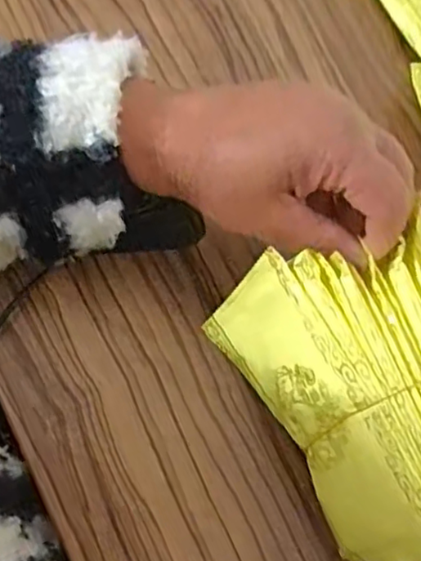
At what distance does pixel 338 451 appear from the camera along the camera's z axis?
303 mm

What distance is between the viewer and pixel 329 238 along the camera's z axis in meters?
0.308

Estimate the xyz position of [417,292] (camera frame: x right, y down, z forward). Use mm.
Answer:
(104, 9, 314)

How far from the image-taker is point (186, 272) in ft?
1.251

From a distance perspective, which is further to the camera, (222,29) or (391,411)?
(222,29)

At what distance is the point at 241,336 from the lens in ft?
1.151

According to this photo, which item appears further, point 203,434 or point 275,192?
point 203,434

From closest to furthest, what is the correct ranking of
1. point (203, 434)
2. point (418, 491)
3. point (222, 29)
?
point (418, 491)
point (203, 434)
point (222, 29)

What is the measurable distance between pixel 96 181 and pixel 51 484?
6.65 inches

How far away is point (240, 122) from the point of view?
11.52 inches

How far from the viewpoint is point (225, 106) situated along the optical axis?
0.990 feet

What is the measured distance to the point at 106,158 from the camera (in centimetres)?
28.4

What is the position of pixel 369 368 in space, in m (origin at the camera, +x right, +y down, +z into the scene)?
(0.077, 0.045, 0.296)

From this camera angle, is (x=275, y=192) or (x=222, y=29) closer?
(x=275, y=192)

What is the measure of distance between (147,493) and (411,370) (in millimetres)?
160

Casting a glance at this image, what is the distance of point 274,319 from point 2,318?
157 mm

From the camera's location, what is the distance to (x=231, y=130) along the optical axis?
291 millimetres

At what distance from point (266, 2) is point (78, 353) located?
0.956 feet

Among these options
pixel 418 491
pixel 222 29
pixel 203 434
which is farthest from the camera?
pixel 222 29

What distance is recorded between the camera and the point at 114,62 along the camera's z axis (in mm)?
294

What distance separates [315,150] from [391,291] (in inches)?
3.26

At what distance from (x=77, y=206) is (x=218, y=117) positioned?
78mm

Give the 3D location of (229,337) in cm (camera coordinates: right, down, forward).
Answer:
(1.1, 3.7, 36.0)
